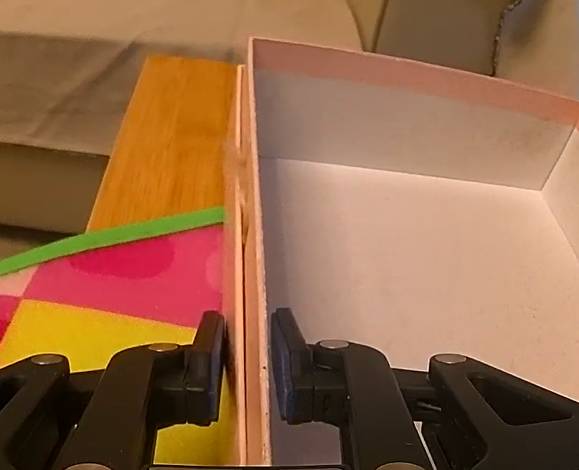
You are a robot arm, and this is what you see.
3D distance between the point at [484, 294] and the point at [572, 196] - 3 inches
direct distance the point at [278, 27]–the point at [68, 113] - 11 inches
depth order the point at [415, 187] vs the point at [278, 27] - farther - The point at [278, 27]
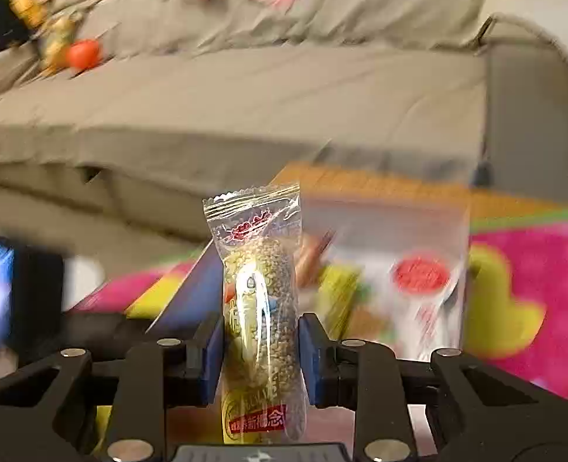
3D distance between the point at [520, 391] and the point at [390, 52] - 45 inches
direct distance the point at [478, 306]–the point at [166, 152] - 35 inches
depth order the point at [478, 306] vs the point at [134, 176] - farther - The point at [134, 176]
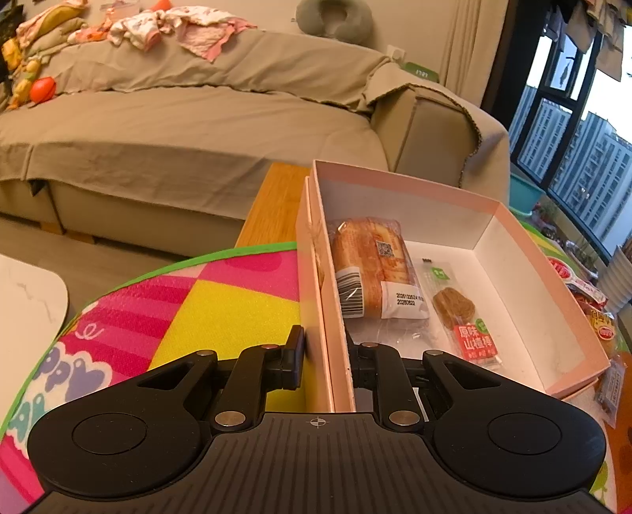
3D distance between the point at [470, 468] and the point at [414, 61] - 58 inches
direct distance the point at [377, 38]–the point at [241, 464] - 57 inches
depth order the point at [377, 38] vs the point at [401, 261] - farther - The point at [377, 38]
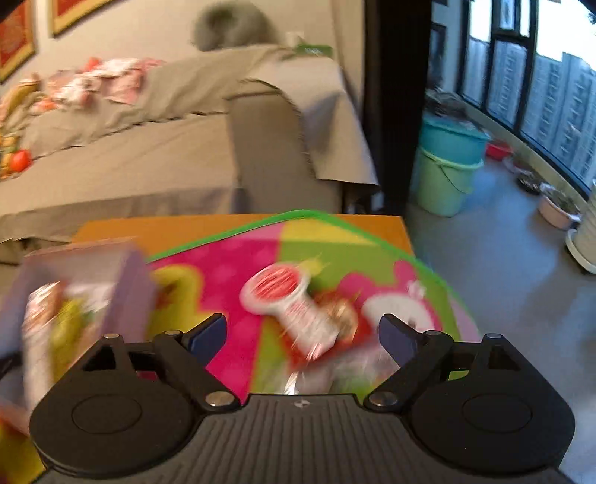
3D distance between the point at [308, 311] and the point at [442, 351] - 6 inches
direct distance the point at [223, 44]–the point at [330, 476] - 54 inches
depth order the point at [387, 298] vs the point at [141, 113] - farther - The point at [141, 113]
